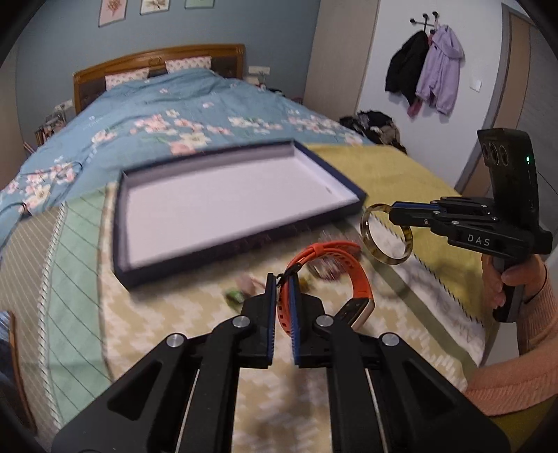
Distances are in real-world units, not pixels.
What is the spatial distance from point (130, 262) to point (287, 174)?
25.4cm

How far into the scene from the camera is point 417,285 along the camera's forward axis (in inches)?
8.03

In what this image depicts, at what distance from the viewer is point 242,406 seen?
10.8 cm

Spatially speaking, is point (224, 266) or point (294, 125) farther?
point (294, 125)

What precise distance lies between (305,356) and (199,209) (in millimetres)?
224

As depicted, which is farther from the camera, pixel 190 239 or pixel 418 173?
pixel 418 173

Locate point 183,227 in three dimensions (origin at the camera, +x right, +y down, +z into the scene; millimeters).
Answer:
(-108, 3, 223)

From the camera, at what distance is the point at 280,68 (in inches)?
80.12

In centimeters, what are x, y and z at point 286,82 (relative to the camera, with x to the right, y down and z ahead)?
(7.3, -174.5, 220.2)

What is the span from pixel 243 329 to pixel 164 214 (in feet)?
0.694

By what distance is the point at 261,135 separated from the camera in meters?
0.671

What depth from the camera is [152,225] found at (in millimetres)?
217

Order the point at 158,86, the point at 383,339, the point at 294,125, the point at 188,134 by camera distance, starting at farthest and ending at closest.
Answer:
the point at 158,86
the point at 294,125
the point at 188,134
the point at 383,339

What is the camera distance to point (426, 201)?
13.64 inches

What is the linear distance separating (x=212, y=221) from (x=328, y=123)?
0.894 meters

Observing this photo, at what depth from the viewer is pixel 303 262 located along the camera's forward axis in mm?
142

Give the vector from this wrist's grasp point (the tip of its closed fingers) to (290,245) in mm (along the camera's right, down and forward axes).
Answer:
(10, -13, 99)

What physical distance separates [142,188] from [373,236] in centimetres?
32.6

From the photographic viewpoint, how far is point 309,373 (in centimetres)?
13.4

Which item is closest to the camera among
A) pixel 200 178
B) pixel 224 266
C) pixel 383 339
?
pixel 383 339

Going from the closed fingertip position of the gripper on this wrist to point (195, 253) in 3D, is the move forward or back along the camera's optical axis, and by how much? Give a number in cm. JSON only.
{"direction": "forward", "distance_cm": 4.4}

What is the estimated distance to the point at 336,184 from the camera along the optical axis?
315mm

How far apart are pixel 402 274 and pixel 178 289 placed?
236 mm

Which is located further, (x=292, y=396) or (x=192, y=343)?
(x=292, y=396)

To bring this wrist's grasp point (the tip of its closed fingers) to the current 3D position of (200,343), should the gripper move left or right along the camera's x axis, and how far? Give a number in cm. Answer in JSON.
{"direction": "left", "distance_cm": 2.9}

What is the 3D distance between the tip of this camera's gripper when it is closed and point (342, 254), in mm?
47

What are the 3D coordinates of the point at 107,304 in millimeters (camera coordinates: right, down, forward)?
(-159, 73, 140)
